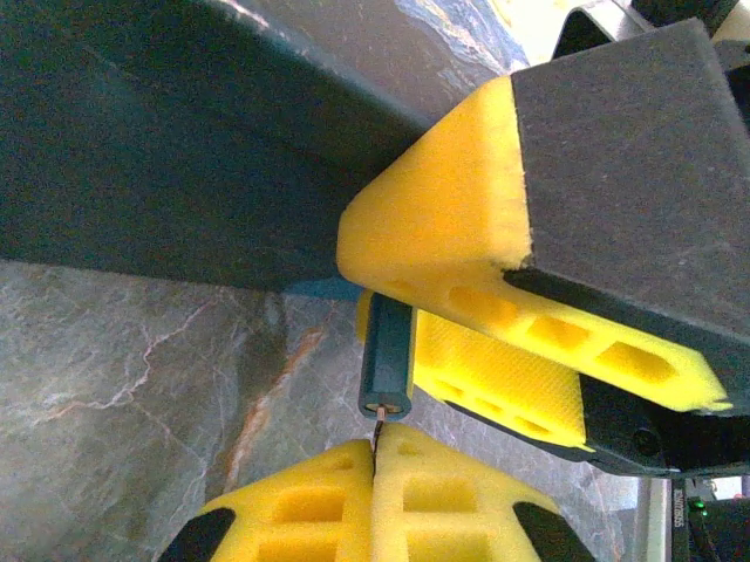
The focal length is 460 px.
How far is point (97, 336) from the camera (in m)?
0.098
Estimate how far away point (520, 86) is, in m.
0.067
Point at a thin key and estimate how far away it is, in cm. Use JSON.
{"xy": [375, 436], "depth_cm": 8.9}
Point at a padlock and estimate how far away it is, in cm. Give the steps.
Location: (387, 363)
Opposite edges: (363, 355), (413, 359)
Size in the image = √((413 − 363)² + (359 − 355)²) = 50 px
Actual size ≈ 1.0 cm
Depth = focal length × actual size ÷ size in the image = 460 × 1.0 ÷ 50 = 9.2 cm
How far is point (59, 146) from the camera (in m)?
0.069
